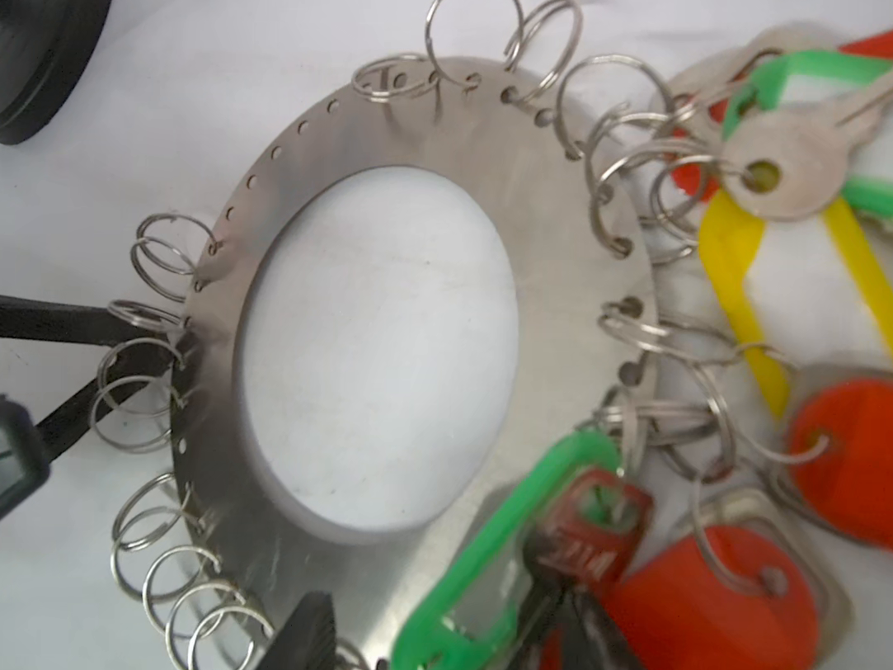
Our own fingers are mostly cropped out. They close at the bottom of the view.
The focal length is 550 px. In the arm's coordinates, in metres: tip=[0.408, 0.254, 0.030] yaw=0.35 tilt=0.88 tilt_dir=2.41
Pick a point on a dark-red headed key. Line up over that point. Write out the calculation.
Dark-red headed key: pixel (593, 536)
Spot straight below the gripper: (439, 621)
Offset right in the image: about 0.027 m
Offset up in the image: about 0.013 m
Image right, in the arm's axes = (cos(yaw), sin(yaw)) = (cos(0.35), sin(0.35)) = (0.939, 0.343)
Image up, in the arm's axes = (-sin(yaw), cos(yaw)) = (-0.343, 0.939)
Move = offset right * image right + offset up * image up = 0.027 * (0.939, 0.343) + 0.013 * (-0.343, 0.939) = (0.021, 0.021) m
New position = tip + move = (0.408, 0.254) + (0.021, 0.021) = (0.429, 0.275) m
Length of the move = sqrt(0.021^2 + 0.021^2) = 0.030 m
Lined up already (within 0.02 m)? 0.030 >= 0.02, so no
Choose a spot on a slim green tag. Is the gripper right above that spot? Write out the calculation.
Slim green tag: pixel (494, 565)
Spot straight below the gripper: (439, 621)
Offset right in the image: about 0.009 m
Offset up in the image: about 0.008 m
Image right, in the arm's axes = (cos(yaw), sin(yaw)) = (cos(0.35), sin(0.35)) = (0.939, 0.343)
Image up, in the arm's axes = (-sin(yaw), cos(yaw)) = (-0.343, 0.939)
Move = offset right * image right + offset up * image up = 0.009 * (0.939, 0.343) + 0.008 * (-0.343, 0.939) = (0.006, 0.011) m
New position = tip + move = (0.408, 0.254) + (0.006, 0.011) = (0.414, 0.265) m
Length of the move = sqrt(0.006^2 + 0.011^2) = 0.013 m
Lined up (within 0.02 m)? 0.013 < 0.02, so yes
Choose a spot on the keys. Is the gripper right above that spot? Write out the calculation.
Keys: pixel (787, 173)
Spot straight below the gripper: (439, 621)
Offset right in the image: about 0.062 m
Offset up in the image: about 0.068 m
Image right, in the arm's axes = (cos(yaw), sin(yaw)) = (cos(0.35), sin(0.35)) = (0.939, 0.343)
Image up, in the arm's axes = (-sin(yaw), cos(yaw)) = (-0.343, 0.939)
Move = offset right * image right + offset up * image up = 0.062 * (0.939, 0.343) + 0.068 * (-0.343, 0.939) = (0.035, 0.085) m
New position = tip + move = (0.408, 0.254) + (0.035, 0.085) = (0.443, 0.339) m
Length of the move = sqrt(0.035^2 + 0.085^2) = 0.092 m
Lined up (within 0.02 m)? 0.092 >= 0.02, so no
